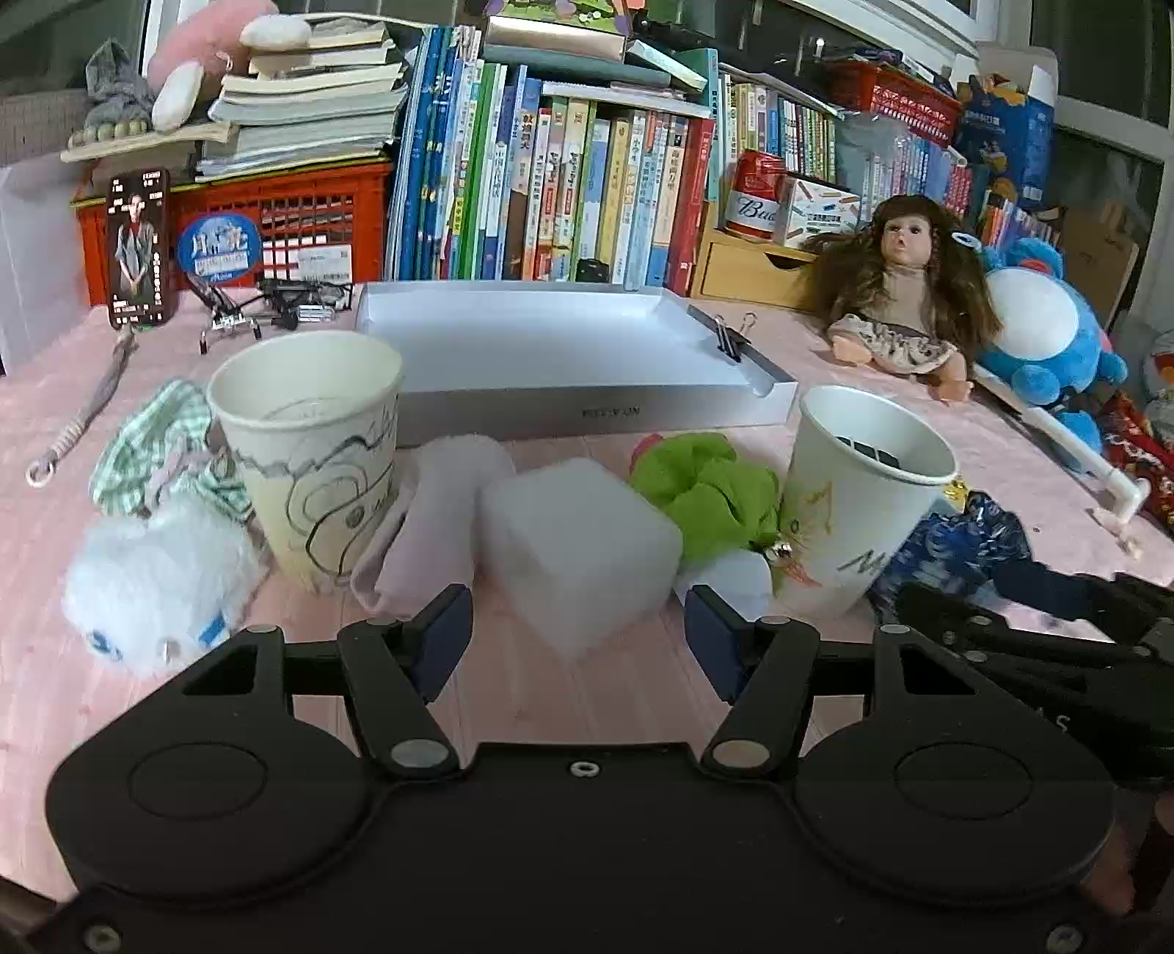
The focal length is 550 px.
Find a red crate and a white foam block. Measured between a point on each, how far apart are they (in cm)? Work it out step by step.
Red crate: at (866, 87), depth ≈ 58.9 cm
White foam block: at (585, 558), depth ≈ 18.7 cm
Offset in the image plane ≈ 72.1 cm
Depth offset = 58.9 - 18.7 = 40.2 cm
Total distance = sqrt(offset in the image plane^2 + depth offset^2) = sqrt(72.1^2 + 40.2^2) = 82.5 cm
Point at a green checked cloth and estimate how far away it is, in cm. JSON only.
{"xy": [173, 422], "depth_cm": 20.5}
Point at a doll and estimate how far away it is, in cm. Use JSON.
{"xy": [899, 293], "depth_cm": 54.4}
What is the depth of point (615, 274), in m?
0.666
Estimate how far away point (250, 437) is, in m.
0.156
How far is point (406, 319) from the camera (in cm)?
46.1
